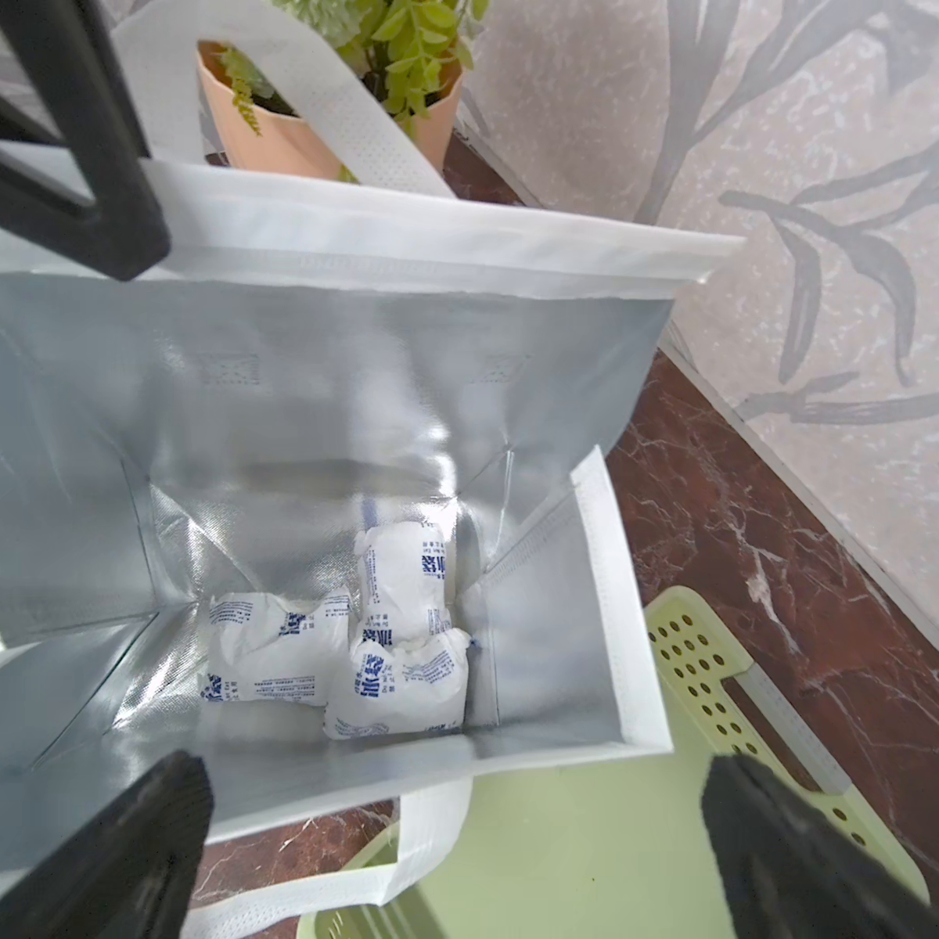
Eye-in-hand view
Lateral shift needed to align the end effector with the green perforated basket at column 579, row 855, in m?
0.081 to the right
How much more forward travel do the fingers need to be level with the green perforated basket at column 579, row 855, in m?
0.147
